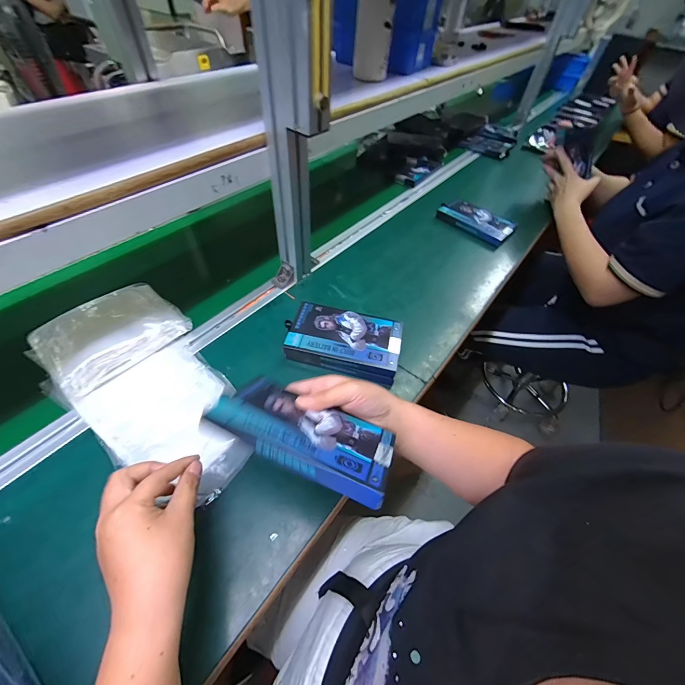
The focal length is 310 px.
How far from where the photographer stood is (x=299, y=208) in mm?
487

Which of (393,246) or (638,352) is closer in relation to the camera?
(393,246)

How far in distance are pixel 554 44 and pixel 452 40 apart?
421 mm

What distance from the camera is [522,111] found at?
4.058 ft

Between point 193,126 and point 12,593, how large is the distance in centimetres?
75.3

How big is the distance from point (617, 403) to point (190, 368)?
1060 millimetres

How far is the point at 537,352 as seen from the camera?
0.86 m

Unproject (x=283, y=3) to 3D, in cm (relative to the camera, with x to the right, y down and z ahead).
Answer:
(-5.7, -32.9, 30.3)

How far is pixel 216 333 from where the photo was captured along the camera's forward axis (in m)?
0.50

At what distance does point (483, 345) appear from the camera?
0.92m

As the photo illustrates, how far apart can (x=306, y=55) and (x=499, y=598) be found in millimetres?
478

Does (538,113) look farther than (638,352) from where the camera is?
Yes

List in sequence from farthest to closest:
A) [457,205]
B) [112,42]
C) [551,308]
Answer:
1. [551,308]
2. [457,205]
3. [112,42]

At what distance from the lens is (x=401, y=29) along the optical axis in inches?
23.51

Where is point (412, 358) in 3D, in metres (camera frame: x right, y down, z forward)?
(0.109, 0.025, 0.490)

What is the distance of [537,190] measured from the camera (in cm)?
110.4

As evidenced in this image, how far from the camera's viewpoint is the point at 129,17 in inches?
18.86

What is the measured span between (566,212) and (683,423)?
24.41 inches

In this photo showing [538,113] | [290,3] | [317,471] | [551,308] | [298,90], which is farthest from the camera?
[538,113]

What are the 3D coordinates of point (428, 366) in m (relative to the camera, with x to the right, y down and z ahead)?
(0.133, 0.037, 0.484)

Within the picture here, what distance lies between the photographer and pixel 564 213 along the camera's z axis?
0.72 m

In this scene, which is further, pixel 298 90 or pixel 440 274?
pixel 440 274

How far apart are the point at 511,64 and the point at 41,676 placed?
1.79m
